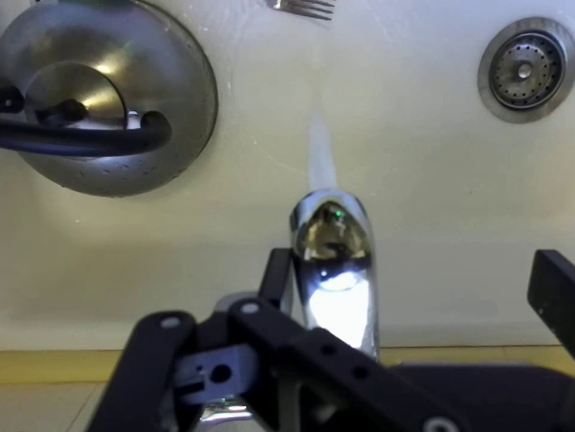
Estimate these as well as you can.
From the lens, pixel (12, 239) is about 48.3 cm away.
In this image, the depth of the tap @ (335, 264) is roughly 14.9 cm.
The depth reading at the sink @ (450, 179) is 51.1 cm.
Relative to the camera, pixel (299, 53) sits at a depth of 47.2 cm.
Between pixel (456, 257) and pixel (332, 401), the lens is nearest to pixel (332, 401).
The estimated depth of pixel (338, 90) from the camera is 48.4 cm.
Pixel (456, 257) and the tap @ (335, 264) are 39.3 cm apart.
